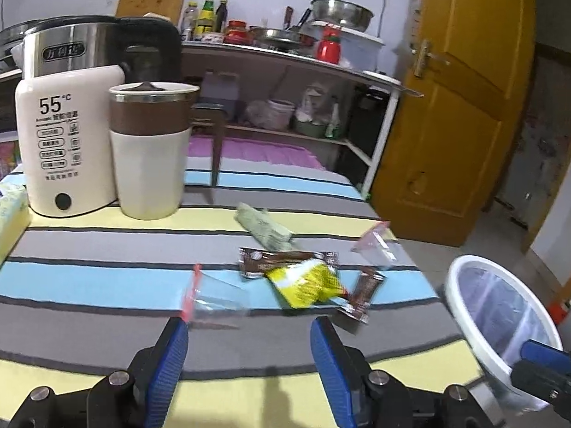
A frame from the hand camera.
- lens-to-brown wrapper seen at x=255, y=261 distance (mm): 240
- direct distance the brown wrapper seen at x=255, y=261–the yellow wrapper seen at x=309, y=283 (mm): 51
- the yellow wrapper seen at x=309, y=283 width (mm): 46
